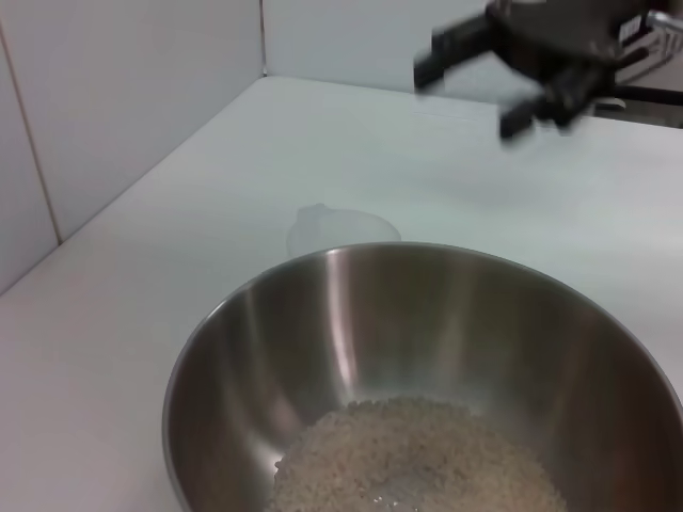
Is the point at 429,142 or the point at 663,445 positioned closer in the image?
the point at 663,445

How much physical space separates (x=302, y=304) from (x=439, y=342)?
0.085m

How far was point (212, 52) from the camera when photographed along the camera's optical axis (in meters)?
0.682

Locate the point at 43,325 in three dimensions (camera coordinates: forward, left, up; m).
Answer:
(0.445, 0.197, -0.046)

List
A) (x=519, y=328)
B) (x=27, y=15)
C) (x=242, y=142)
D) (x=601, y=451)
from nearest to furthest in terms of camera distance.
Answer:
(x=601, y=451)
(x=519, y=328)
(x=27, y=15)
(x=242, y=142)

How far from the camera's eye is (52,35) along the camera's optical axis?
464 millimetres

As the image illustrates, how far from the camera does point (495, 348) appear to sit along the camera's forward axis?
37.0 cm

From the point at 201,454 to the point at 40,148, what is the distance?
0.965 ft

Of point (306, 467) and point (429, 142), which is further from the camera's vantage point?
point (429, 142)

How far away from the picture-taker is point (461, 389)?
38.0 cm

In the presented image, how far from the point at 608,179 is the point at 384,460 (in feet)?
1.264

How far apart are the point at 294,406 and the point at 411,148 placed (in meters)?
0.367

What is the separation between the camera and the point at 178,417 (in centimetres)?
27.3

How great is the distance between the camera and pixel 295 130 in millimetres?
689

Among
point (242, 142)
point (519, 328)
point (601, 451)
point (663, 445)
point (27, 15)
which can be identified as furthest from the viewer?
point (242, 142)

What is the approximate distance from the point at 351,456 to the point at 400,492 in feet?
0.107

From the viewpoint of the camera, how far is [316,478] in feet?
1.131

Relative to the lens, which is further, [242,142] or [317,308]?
[242,142]

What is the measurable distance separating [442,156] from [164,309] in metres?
0.324

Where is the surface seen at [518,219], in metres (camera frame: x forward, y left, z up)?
(0.555, -0.156, 0.034)

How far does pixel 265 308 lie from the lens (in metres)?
0.344

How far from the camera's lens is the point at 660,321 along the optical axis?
1.477 ft

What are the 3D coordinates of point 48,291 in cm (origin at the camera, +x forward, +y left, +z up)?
(47.4, 20.6, -2.4)
